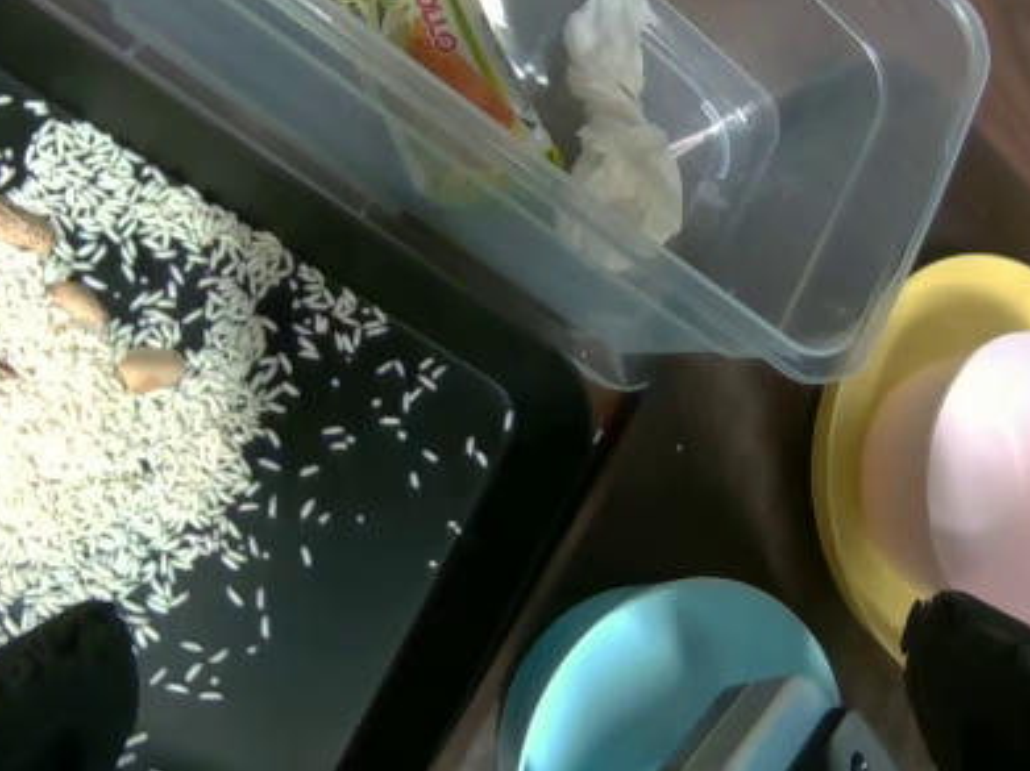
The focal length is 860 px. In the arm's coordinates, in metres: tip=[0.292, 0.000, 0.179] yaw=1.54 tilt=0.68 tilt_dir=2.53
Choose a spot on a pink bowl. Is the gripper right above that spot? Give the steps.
Pink bowl: pixel (997, 456)
Spot straight below the gripper: (265, 500)
Error right in the image ~ 0.263 m
Error up in the image ~ 0.014 m
Image right, in the arm's axes = (cos(yaw), sin(yaw)) = (cos(1.54), sin(1.54)) = (0.031, 1.000)
Image up, in the arm's axes = (-sin(yaw), cos(yaw)) = (-1.000, 0.031)
Move = error right * image right + error up * image up = 0.263 * (0.031, 1.000) + 0.014 * (-1.000, 0.031) = (-0.006, 0.263) m
Target = tip + move = (0.292, 0.000) + (-0.006, 0.263) = (0.286, 0.263) m
Length of the move = sqrt((-0.006)**2 + 0.263**2) = 0.263 m
Lined up (within 0.02 m)? 0.263 >= 0.02, so no
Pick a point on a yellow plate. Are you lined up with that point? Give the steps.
Yellow plate: pixel (978, 298)
Spot straight below the gripper: (265, 500)
Error right in the image ~ 0.295 m
Error up in the image ~ 0.082 m
Image right, in the arm's axes = (cos(yaw), sin(yaw)) = (cos(1.54), sin(1.54)) = (0.031, 1.000)
Image up, in the arm's axes = (-sin(yaw), cos(yaw)) = (-1.000, 0.031)
Move = error right * image right + error up * image up = 0.295 * (0.031, 1.000) + 0.082 * (-1.000, 0.031) = (-0.073, 0.298) m
Target = tip + move = (0.292, 0.000) + (-0.073, 0.298) = (0.219, 0.298) m
Length of the move = sqrt((-0.073)**2 + 0.298**2) = 0.307 m
Lined up (within 0.02 m)? 0.307 >= 0.02, so no
